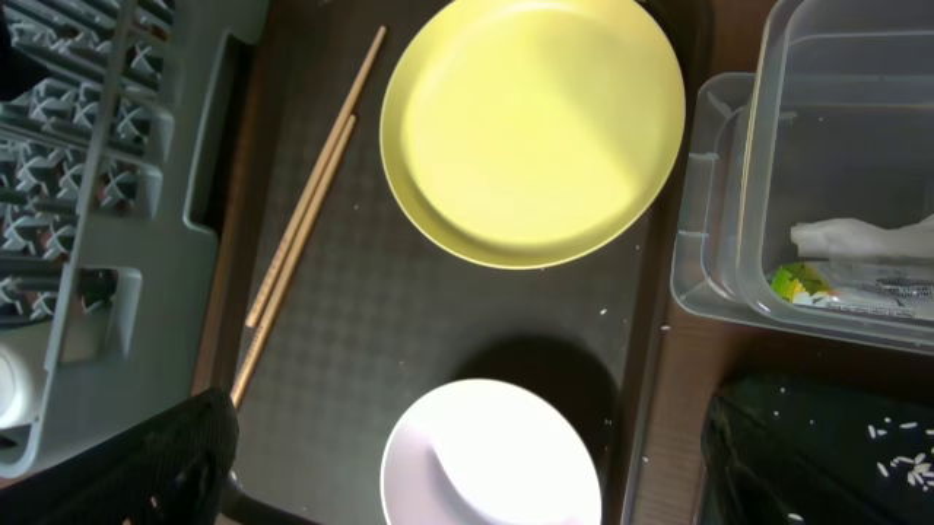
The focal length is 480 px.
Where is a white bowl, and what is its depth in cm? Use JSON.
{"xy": [488, 464], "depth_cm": 29.2}
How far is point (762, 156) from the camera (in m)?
0.188
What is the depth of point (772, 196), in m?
0.261
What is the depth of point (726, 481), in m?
0.087
